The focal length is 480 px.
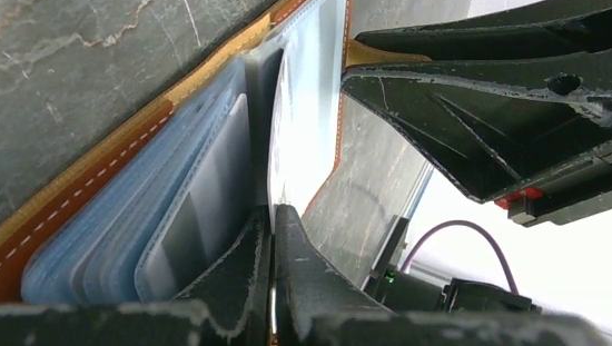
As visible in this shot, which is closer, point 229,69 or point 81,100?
point 81,100

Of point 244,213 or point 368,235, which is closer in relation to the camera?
point 244,213

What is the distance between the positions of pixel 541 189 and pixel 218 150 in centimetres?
13.7

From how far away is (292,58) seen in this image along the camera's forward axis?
0.488ft

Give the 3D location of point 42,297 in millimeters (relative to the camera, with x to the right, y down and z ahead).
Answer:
(-43, 20, 77)

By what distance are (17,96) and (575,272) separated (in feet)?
2.68

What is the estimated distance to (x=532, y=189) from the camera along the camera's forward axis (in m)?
0.19

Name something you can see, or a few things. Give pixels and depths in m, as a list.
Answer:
- bluish sleeves (135, 230): 0.086 m

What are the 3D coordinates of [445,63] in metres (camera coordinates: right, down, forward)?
(0.051, -0.040, 0.179)

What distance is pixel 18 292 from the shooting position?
79 millimetres

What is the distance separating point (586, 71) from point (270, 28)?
102 mm

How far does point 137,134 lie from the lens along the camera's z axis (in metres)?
0.10

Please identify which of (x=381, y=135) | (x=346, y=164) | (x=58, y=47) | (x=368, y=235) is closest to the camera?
(x=58, y=47)

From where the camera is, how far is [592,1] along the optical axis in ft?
0.56

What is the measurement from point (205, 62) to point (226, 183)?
0.03m

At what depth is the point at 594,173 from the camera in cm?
17.7

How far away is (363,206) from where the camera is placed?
0.35 meters

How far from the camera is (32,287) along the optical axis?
7.7 centimetres
